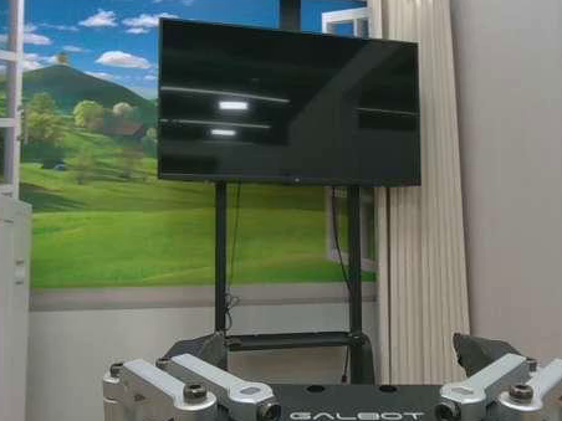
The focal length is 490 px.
Measured from the camera, the closer of the surface at 205,46 and the surface at 243,19 is the surface at 205,46.
The camera's distance to the surface at 429,27 comes out to 6.5 ft.
The surface at 218,234 lies at roughly 5.8 ft from the camera.
The depth of the surface at 387,286 is 6.1 ft.
